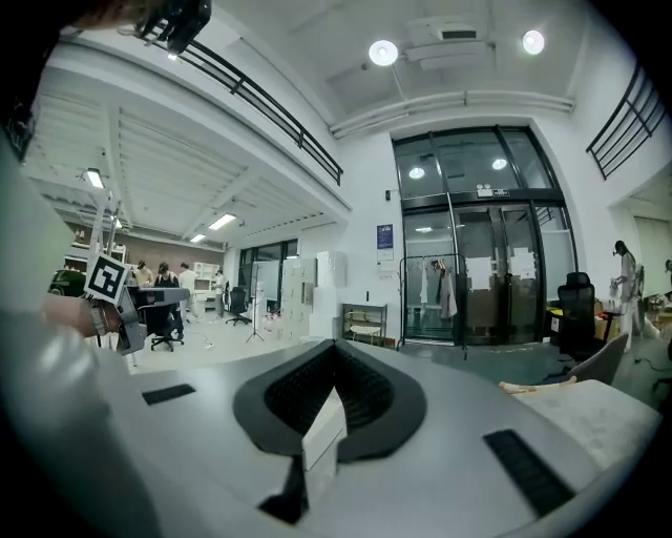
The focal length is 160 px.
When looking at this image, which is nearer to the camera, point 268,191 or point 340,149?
point 268,191

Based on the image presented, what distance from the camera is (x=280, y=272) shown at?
4.284 meters

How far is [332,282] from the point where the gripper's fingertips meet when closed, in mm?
2627

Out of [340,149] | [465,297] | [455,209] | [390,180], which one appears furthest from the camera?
[340,149]

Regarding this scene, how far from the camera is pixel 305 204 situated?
282.7 centimetres

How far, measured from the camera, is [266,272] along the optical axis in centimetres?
450.7

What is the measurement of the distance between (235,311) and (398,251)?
4.567 metres

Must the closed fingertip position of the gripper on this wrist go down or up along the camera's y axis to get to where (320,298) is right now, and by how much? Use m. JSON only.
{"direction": "down", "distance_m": 0.540}

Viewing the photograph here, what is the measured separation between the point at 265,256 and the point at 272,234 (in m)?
0.863

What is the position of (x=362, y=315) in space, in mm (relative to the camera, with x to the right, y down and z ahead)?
(419, 858, 2560)

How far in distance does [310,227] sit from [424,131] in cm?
350.6

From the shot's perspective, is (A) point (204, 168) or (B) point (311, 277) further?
(B) point (311, 277)

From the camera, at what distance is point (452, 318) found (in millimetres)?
2237

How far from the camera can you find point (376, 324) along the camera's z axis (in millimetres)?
2369

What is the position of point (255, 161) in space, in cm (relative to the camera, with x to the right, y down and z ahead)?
(-88.7, -111.5, 143.5)

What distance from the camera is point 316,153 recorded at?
8.528 ft

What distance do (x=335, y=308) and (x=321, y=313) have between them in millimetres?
289

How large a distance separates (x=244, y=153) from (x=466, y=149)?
4.008 metres

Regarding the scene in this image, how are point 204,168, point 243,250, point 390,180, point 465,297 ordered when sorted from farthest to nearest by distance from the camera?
1. point 243,250
2. point 390,180
3. point 465,297
4. point 204,168

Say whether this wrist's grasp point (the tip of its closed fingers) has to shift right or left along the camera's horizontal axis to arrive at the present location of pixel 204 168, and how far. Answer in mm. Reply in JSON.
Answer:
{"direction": "left", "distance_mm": 1883}

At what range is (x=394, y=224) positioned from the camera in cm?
267.3

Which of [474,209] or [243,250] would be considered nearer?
[474,209]

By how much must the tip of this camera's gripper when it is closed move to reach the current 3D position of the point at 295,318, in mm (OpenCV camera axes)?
(-818, 1019, 2866)

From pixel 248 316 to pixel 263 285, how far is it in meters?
1.078

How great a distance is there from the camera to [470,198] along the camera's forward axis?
2.228 m

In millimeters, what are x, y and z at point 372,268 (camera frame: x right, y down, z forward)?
(610, 74, 2763)

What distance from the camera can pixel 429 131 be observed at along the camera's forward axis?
2.680 metres
